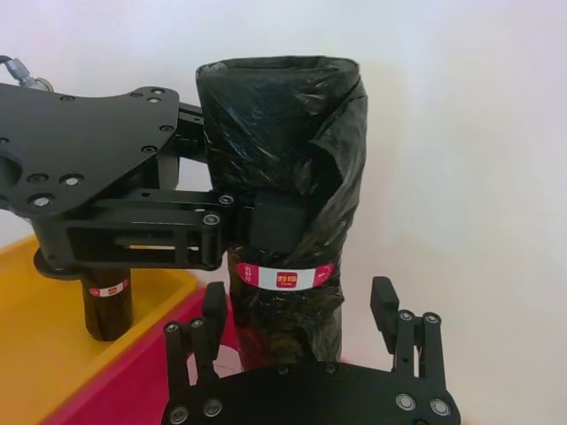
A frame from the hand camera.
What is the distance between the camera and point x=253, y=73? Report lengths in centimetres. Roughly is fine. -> Roughly 8 cm.
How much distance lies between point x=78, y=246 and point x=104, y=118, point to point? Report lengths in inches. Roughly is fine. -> Roughly 2 in.
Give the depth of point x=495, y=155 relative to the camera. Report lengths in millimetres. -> Roughly 189 mm.
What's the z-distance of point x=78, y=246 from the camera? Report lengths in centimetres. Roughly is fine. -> Roughly 9 cm.
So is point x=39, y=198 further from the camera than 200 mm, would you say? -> Nope.
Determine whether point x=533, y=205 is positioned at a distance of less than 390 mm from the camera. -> Yep.
